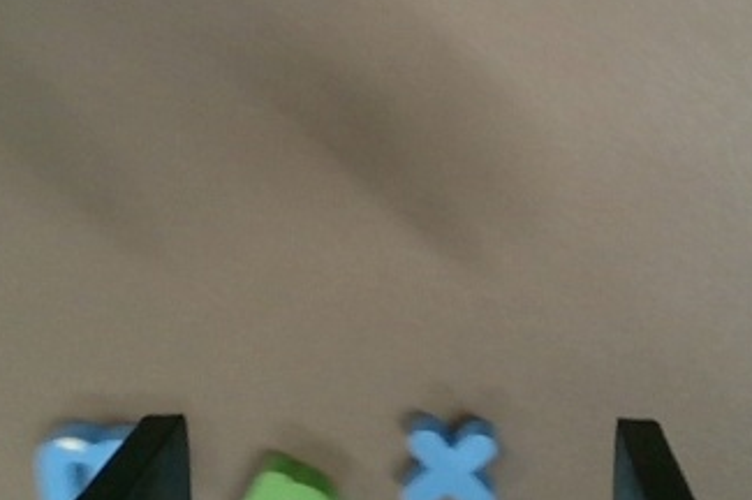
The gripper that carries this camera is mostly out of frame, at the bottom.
What direction, left or right, puts the gripper in line with the small green letter?
left
Tool tip moves 1.3 in along its heading. Still short of the small green letter afterwards? (Y/N)
Y
